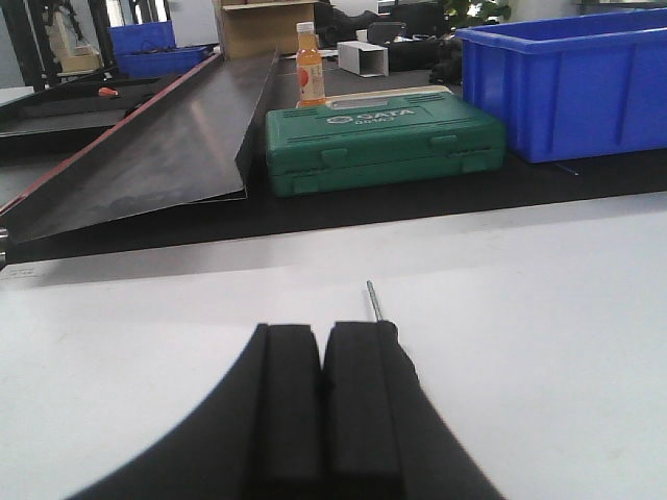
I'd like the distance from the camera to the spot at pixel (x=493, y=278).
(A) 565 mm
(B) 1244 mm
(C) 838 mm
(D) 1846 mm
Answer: A
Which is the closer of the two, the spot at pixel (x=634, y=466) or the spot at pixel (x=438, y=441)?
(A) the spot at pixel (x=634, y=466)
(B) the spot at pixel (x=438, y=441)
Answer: B
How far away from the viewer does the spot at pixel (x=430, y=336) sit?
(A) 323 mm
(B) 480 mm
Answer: B
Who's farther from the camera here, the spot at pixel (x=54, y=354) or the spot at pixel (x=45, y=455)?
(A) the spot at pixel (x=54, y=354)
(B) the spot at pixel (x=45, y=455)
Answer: A
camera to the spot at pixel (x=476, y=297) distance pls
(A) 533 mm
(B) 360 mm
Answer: A
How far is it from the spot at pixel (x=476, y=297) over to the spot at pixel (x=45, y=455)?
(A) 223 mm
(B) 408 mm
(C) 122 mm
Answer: B
